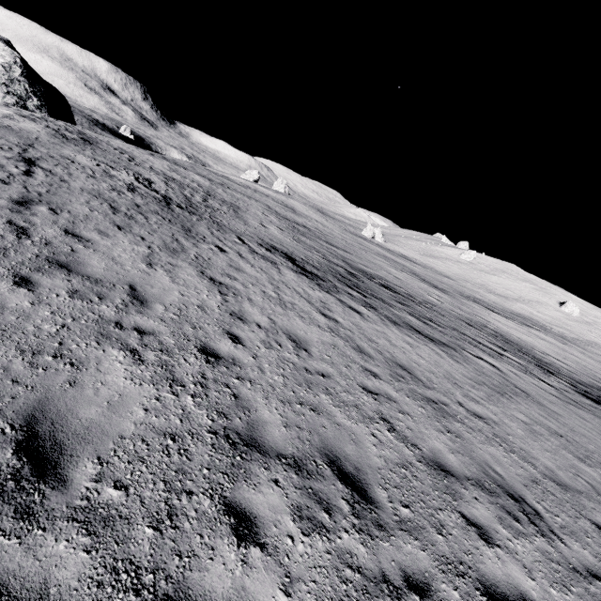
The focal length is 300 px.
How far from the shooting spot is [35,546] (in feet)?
8.60

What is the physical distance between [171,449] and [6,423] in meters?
1.81

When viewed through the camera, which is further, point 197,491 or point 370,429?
point 370,429

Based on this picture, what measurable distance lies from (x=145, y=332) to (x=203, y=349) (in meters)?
1.15

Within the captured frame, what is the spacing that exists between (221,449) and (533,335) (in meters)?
42.2

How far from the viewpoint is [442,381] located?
1040cm

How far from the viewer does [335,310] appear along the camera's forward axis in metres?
12.5

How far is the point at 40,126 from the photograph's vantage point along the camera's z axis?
21.0 m

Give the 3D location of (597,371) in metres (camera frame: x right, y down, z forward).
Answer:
(30.97, 7.39, 31.31)

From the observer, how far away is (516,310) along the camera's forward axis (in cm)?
5228

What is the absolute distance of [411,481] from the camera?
5352mm

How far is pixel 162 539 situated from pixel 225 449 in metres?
1.33

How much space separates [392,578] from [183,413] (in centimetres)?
347

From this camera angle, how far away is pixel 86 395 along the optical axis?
163 inches

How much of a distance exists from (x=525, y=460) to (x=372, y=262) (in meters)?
28.8

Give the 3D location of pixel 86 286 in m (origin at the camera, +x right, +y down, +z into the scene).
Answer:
(-4.56, -0.29, 6.42)

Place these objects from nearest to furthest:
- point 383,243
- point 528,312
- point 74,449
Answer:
point 74,449
point 528,312
point 383,243

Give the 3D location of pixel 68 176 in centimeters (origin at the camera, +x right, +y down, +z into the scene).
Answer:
(-1011, -541, 1307)

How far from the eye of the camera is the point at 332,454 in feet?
16.8

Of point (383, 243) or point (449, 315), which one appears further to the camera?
point (383, 243)

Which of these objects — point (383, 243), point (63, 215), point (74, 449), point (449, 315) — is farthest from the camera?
point (383, 243)

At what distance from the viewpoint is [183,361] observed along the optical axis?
5.62 m

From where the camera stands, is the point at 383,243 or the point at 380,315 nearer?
the point at 380,315
